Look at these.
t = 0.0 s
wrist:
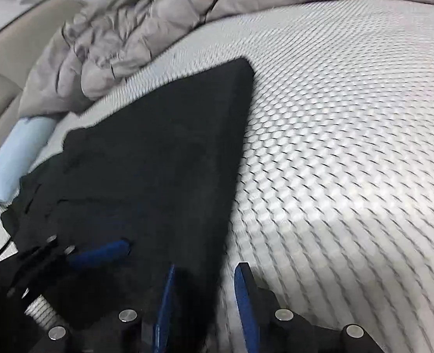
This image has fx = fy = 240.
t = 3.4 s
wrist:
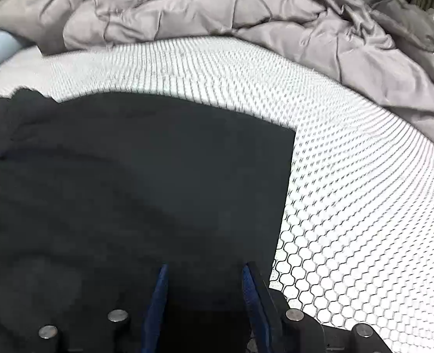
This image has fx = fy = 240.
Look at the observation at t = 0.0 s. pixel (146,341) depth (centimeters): 6.0
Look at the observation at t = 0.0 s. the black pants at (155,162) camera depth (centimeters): 22.7
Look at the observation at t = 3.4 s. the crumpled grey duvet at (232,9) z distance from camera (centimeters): 45.1
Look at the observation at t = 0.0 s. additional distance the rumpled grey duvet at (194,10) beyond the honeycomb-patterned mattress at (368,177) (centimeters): 39.5
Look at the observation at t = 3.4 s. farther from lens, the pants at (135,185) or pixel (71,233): pants at (135,185)
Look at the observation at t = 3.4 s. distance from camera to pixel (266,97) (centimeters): 30.6
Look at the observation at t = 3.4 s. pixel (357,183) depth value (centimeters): 21.9
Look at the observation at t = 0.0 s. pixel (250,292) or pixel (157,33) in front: pixel (250,292)
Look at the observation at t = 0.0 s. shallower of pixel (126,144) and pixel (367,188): pixel (367,188)
